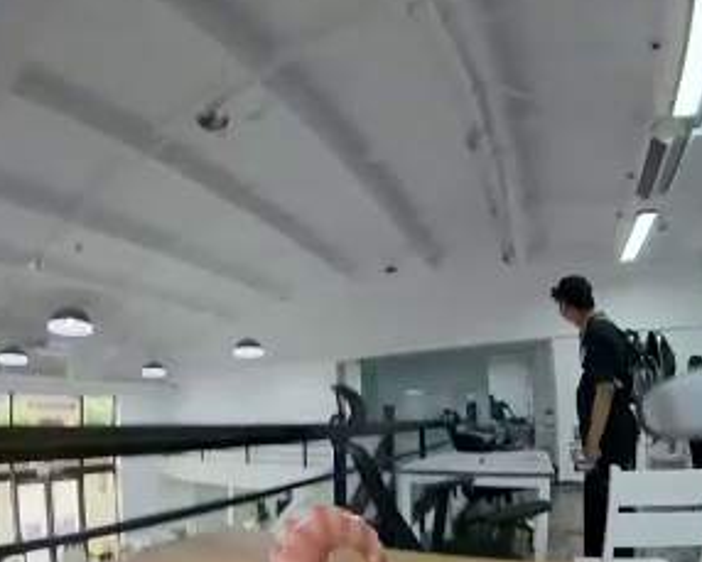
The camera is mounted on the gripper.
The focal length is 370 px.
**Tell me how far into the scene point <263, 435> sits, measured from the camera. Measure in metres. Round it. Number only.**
1.12

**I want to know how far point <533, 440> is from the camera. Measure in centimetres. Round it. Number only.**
515

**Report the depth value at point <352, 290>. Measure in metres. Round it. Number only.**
6.57

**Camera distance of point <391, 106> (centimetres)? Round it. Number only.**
344

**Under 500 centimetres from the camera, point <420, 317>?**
Nope

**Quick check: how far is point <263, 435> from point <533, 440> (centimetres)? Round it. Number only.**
544

